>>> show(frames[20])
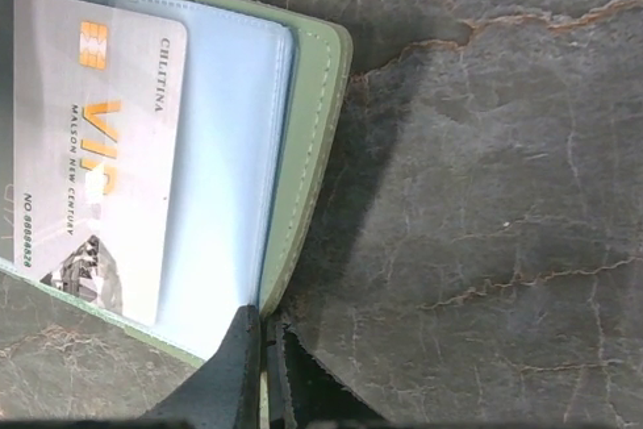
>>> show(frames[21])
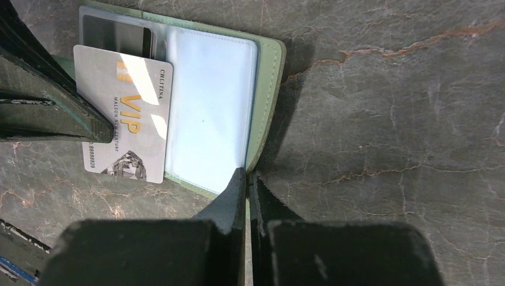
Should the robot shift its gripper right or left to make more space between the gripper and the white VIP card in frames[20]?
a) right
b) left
a) right

